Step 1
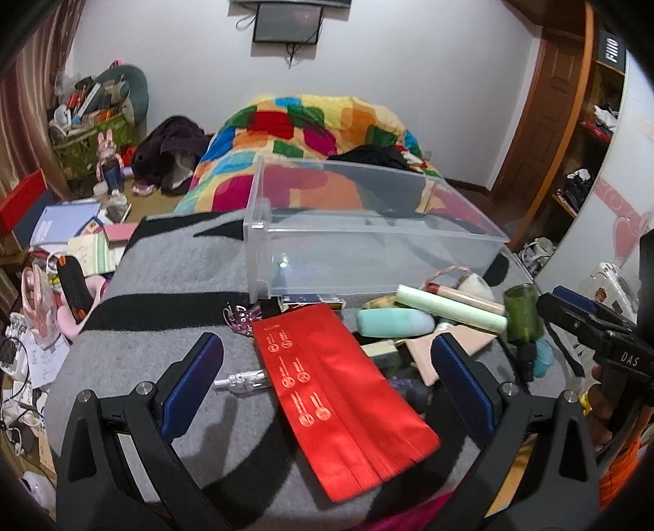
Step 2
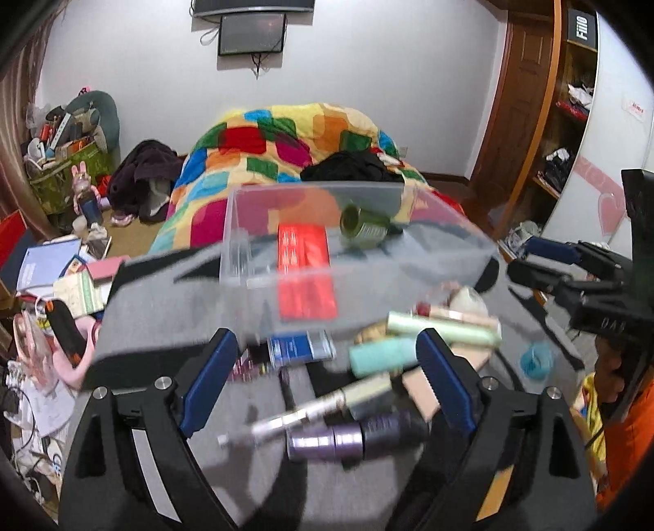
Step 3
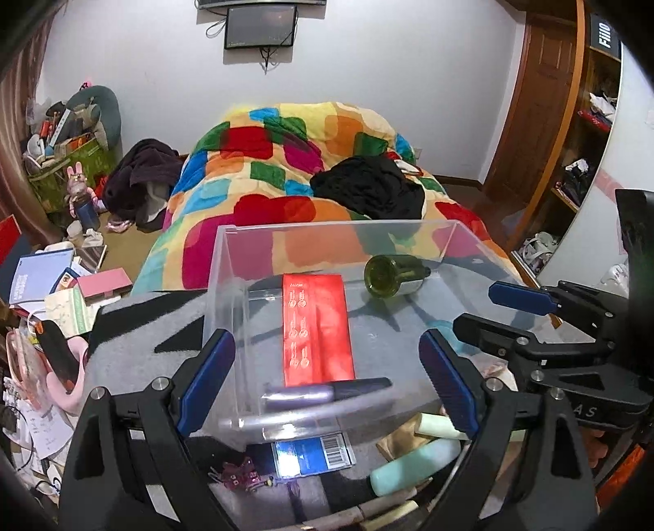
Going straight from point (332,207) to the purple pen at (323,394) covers 40.6 cm.
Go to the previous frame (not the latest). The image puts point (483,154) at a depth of 192.9 cm.
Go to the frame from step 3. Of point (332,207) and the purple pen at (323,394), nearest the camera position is the purple pen at (323,394).
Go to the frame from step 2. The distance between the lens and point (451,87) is 155.3 cm.
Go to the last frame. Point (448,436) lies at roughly 12.9 cm from the camera.
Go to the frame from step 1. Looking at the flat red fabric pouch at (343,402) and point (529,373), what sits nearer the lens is the flat red fabric pouch at (343,402).
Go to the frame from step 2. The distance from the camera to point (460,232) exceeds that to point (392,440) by 14.8 cm.
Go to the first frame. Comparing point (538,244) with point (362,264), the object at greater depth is point (538,244).
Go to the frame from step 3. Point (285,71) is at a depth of 120.8 cm.
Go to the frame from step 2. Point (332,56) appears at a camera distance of 126.4 cm.
